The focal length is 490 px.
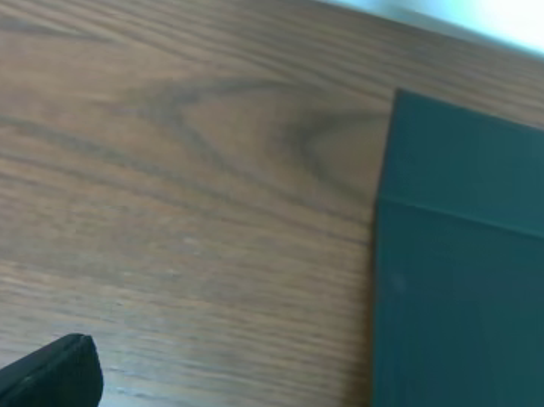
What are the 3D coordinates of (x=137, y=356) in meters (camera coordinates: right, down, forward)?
(-0.076, 0.087, 0.292)

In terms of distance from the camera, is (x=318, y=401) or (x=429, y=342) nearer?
(x=429, y=342)

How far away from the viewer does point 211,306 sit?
0.300 m

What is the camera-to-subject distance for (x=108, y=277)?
297mm

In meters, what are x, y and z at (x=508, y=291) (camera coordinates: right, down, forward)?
(0.151, 0.056, 0.303)

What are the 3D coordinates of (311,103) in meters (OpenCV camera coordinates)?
(0.027, -0.067, 0.326)

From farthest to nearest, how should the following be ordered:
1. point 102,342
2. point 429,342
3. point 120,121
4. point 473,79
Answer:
point 473,79
point 120,121
point 102,342
point 429,342

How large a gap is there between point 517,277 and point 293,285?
14.8 cm

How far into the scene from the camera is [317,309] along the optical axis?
1.000ft

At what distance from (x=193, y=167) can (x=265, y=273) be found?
0.080 metres

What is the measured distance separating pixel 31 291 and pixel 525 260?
307 mm

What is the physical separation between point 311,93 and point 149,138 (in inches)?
4.26

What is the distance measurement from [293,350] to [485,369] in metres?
0.112

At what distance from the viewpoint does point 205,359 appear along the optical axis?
295 millimetres

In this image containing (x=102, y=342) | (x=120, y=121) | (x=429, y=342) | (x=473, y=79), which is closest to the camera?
(x=429, y=342)

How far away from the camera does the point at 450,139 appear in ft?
1.087

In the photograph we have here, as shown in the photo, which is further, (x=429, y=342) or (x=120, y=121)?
(x=120, y=121)

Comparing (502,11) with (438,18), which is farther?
(438,18)

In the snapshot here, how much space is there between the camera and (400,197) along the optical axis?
0.321 metres

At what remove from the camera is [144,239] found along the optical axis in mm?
302

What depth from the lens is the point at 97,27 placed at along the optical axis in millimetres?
320

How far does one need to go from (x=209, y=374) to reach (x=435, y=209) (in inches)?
6.94

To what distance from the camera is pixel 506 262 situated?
31.5 cm
